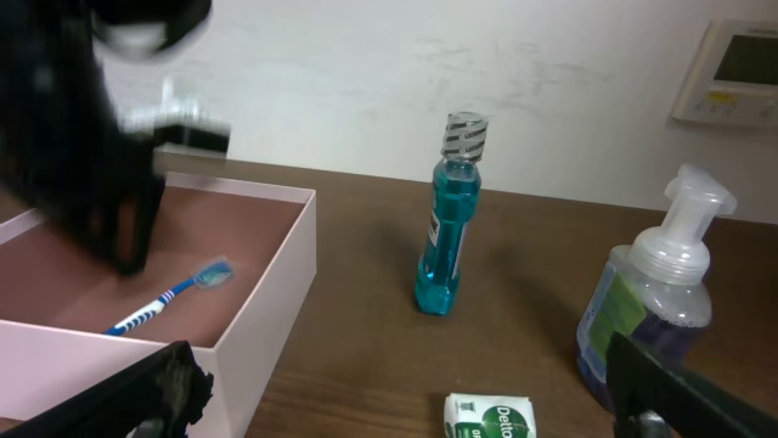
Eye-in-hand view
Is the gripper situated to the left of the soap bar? yes
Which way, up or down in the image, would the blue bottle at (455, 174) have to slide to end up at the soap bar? down
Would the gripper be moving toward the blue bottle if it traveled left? no
